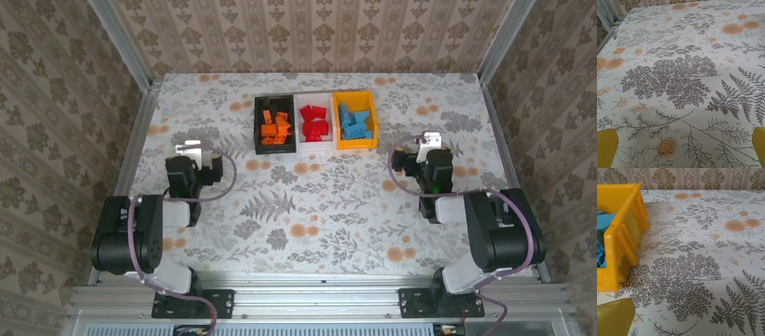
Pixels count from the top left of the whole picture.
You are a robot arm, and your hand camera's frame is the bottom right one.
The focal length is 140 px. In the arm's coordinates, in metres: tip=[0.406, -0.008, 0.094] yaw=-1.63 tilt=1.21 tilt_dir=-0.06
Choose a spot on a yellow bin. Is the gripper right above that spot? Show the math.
Yellow bin: at (621, 234)
Spot straight below the gripper: (702, 334)
Error right in the image ≈ -0.094 m
Error up in the image ≈ 0.090 m
Image right, in the arm's axes = (cos(yaw), sin(yaw)) = (cos(-1.63), sin(-1.63)) = (-0.059, -0.998)
Image up, in the arm's axes = (-sin(yaw), cos(yaw)) = (0.998, -0.059)
Move = error right * image right + error up * image up = -0.094 * (-0.059, -0.998) + 0.090 * (0.998, -0.059) = (0.095, 0.089) m
Goal = tip + move = (0.406, -0.008) + (0.095, 0.089) = (0.501, 0.081) m
Distance to move = sqrt(0.095^2 + 0.089^2) = 0.130 m
Lined up (within 0.02 m)? 0.130 >= 0.02, so no
